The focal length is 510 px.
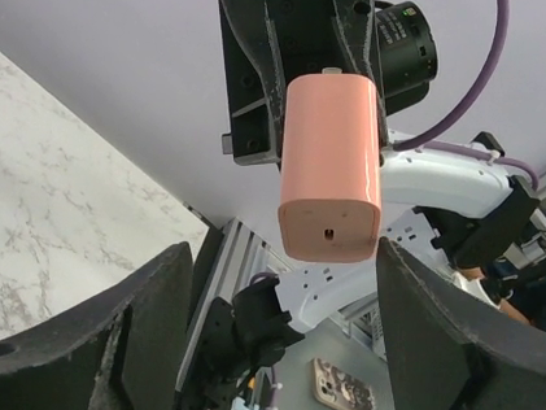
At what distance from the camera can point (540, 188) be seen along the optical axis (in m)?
0.811

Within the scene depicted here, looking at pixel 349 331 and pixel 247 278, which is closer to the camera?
pixel 247 278

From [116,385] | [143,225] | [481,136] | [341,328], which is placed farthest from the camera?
[341,328]

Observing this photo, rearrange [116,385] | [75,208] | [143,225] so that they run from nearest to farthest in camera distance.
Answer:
[116,385] → [75,208] → [143,225]

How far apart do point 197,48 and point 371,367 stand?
25.50 inches

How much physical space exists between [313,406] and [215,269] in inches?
10.02

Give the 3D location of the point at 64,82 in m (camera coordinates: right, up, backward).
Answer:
(-0.337, 0.198, -0.822)

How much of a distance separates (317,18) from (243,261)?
2.164 ft

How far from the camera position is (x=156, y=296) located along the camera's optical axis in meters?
0.108

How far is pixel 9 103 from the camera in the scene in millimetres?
698

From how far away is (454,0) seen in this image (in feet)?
2.288

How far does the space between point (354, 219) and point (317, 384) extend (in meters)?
0.712

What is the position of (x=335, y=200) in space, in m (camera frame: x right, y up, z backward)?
(0.016, 0.001, -0.126)

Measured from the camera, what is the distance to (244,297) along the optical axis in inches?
24.61

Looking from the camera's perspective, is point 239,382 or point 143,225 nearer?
point 239,382

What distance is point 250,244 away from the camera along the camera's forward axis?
0.921m

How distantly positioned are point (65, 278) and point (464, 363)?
0.593m

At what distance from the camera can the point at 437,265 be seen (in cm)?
55.7

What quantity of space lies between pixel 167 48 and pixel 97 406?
77.7 cm

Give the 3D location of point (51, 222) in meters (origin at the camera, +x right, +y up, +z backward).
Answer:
(-0.271, -0.021, -0.629)

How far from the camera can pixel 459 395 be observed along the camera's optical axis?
0.242 feet

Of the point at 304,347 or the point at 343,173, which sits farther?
the point at 304,347

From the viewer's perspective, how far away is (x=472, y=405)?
0.226ft
